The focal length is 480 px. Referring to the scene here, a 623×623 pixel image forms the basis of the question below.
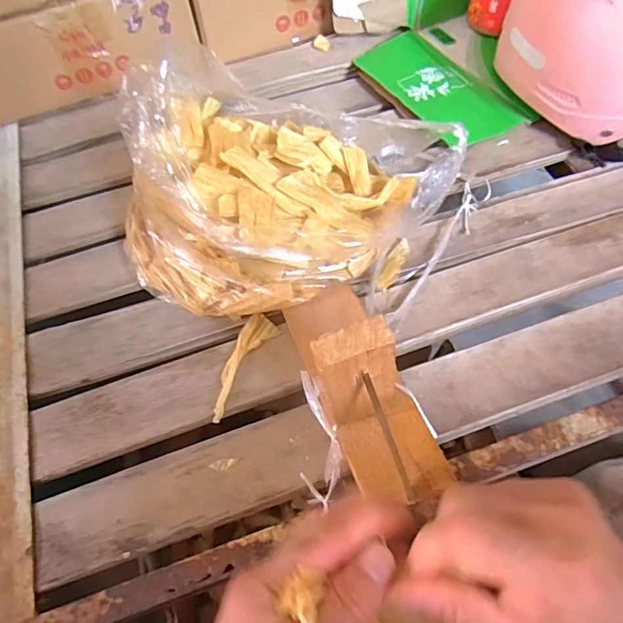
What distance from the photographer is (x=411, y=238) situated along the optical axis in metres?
0.434

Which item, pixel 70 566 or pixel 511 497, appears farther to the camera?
pixel 70 566

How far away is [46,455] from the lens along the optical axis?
36.1cm

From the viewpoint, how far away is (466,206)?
444 mm

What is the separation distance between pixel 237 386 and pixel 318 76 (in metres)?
0.404

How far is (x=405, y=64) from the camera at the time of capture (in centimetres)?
55.9

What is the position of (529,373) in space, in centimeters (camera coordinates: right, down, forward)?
(16.6, 4.7, 36.4)

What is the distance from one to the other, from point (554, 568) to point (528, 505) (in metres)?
0.029

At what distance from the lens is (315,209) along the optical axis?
1.154 feet

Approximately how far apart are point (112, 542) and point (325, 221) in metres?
0.268

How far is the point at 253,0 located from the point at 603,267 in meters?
0.475

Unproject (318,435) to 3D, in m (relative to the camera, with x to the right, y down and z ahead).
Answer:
(0.005, 0.091, 0.351)

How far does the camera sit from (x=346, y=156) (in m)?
0.396

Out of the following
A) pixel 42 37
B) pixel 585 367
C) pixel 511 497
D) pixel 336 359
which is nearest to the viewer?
pixel 511 497

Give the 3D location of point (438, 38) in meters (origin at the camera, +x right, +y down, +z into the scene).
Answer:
(0.157, -0.337, 0.589)

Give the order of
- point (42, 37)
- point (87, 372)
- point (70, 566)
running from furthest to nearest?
point (42, 37) → point (87, 372) → point (70, 566)

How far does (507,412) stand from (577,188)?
0.244 m

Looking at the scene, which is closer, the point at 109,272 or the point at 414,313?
the point at 414,313

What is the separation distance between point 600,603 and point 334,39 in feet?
2.040

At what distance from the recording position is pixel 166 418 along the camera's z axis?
366mm

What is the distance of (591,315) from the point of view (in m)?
0.381

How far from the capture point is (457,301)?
0.399 m
